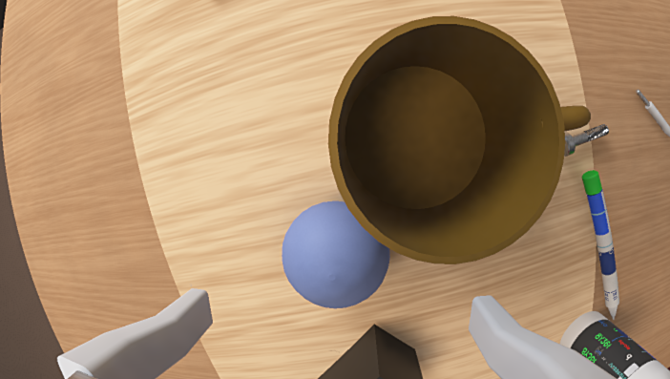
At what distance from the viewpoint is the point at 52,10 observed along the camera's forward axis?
184 mm

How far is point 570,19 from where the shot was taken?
163 millimetres

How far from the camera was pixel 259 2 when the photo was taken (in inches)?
6.97

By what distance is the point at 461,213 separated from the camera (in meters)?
0.158

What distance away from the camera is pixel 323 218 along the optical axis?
15.2cm

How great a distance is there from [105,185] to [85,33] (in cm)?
12.2

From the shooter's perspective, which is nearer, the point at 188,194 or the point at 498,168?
the point at 498,168

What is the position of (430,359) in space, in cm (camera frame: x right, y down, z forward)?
(6.8, 12.5, 21.1)

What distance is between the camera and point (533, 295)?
198 mm

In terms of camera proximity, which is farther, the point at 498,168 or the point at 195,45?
the point at 195,45

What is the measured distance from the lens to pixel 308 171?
0.632 feet

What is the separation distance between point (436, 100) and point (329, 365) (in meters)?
0.194

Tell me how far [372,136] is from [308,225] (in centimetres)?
6.6

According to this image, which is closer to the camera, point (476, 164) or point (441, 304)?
point (476, 164)

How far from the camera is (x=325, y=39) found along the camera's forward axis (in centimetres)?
17.9

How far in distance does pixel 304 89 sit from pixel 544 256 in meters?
0.194

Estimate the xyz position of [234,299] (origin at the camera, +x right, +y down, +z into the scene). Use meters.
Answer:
(-0.070, 0.075, 0.211)

